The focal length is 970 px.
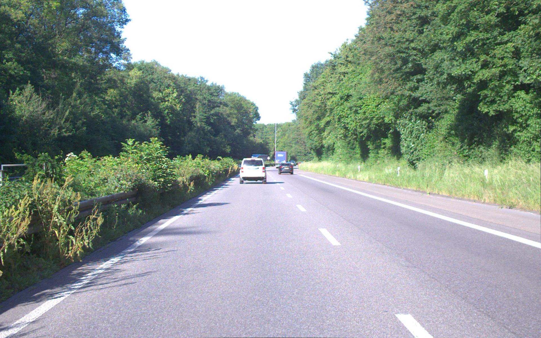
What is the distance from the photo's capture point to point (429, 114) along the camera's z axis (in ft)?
211

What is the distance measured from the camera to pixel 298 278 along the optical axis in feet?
42.8

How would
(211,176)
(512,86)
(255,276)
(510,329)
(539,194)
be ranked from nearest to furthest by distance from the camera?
1. (510,329)
2. (255,276)
3. (539,194)
4. (512,86)
5. (211,176)

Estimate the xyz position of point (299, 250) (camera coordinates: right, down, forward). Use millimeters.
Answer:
(558, 1501, 17217)

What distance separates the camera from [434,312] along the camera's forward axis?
33.2 feet

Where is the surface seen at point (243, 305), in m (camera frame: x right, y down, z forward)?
(-0.28, 1.52, 10.61)

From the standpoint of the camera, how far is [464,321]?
31.4ft

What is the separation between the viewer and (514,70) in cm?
4336

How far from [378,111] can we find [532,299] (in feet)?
209

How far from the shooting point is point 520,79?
1650 inches

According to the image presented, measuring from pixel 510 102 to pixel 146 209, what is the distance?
81.7ft

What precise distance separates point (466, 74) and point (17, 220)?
3324cm

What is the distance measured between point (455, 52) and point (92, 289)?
36483mm

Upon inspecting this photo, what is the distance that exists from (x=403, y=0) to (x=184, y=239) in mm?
55504

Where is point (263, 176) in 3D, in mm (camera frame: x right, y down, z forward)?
(-388, 700, 64743)

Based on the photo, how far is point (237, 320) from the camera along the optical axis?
9521 millimetres

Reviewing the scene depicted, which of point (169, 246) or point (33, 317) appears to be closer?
point (33, 317)

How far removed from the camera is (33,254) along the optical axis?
11683 millimetres

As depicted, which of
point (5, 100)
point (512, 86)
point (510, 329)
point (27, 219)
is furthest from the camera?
point (5, 100)

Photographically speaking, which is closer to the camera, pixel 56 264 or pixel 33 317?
pixel 33 317

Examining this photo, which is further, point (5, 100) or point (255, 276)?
point (5, 100)

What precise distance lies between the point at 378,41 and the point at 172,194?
48733 mm

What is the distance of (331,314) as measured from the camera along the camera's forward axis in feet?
32.5
